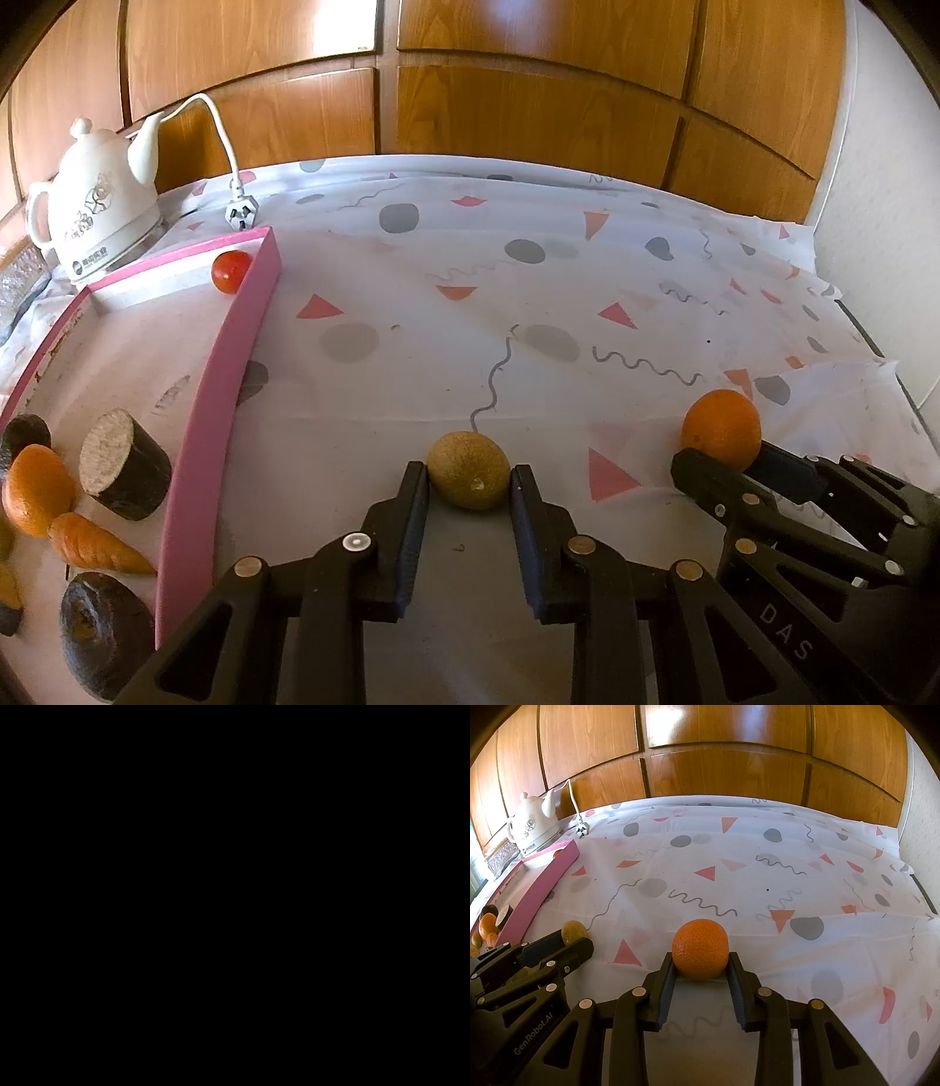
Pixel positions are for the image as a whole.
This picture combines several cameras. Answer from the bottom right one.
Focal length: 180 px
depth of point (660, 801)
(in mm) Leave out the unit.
361
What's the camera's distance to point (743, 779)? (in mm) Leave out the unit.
323
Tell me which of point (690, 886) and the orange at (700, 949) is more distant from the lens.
point (690, 886)
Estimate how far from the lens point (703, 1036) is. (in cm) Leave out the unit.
9
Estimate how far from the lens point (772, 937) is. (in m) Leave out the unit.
0.13
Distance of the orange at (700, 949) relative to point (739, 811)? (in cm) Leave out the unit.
32
